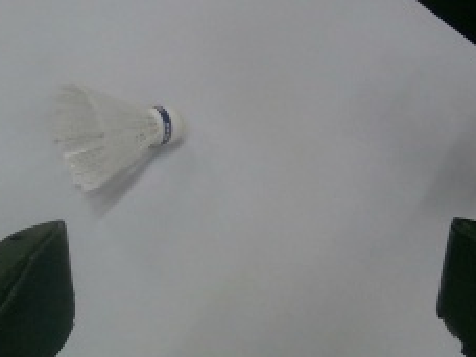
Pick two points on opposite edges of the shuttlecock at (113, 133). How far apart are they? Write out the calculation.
Physical span ≈ 5.4 cm
Edge pixels: (99, 188), (122, 101)
Apparent span = √((122 − 99)² + (188 − 101)²) = 90 px
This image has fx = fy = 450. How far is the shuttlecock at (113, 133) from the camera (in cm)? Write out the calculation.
Depth = focal length × physical span / apparent span = 450 × 5.4 / 90 = 27.0 cm
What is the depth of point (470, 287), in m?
0.086
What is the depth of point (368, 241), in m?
0.329
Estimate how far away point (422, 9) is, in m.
0.464
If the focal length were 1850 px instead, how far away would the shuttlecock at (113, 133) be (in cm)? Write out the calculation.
Depth = focal length × physical span / apparent span = 1850 × 5.4 / 90 = 111.0 cm
